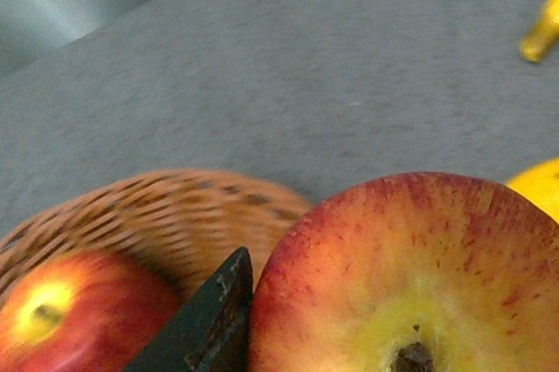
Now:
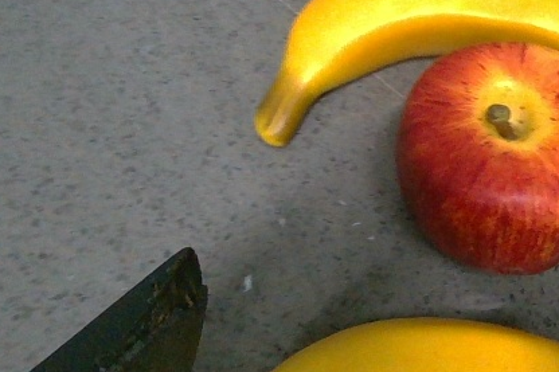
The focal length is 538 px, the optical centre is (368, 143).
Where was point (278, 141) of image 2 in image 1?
[534, 57]
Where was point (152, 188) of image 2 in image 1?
[450, 77]
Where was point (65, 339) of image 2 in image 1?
[397, 148]
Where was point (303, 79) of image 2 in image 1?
[558, 20]
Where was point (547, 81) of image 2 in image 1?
out of view
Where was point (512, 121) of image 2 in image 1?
out of view
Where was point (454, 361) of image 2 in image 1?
out of view
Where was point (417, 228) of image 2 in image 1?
out of view
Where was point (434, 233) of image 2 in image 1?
out of view
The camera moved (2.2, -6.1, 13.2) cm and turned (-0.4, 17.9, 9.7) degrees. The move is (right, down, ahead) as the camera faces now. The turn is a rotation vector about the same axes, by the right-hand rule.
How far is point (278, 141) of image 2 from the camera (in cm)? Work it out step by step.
Same point in image 1: (534, 57)
Lens distortion: small
With the camera's turn undone = (534, 57) rotated by (0.4, -17.9, -9.7) degrees = (346, 45)
Parallax in y = 45 - 141 = -96 px
Pixels from centre = 45 - 143 = -98 px
Depth = (focal length * move down - pixels from centre * move ahead) / parallax = (538 * (-6.1) - (-98) * 13.2) / (-96) = (-3281.8 - (-1293.6)) / (-96) = -1988.2 / (-96) = 20.7 cm
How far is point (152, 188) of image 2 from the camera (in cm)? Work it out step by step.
Same point in image 1: (450, 77)
Lens distortion: small
With the camera's turn undone = (450, 77) rotated by (0.4, -17.9, -9.7) degrees = (269, 74)
Parallax in x = 269 - 152 = 117 px
Pixels from centre = 269 - 368 = -99 px
Depth = (focal length * move right - pixels from centre * move ahead) / parallax = (538 * 2.2 - (-99) * 13.2) / 117 = (1183.6 - (-1306.8)) / 117 = 2490.4 / 117 = 21.3 cm
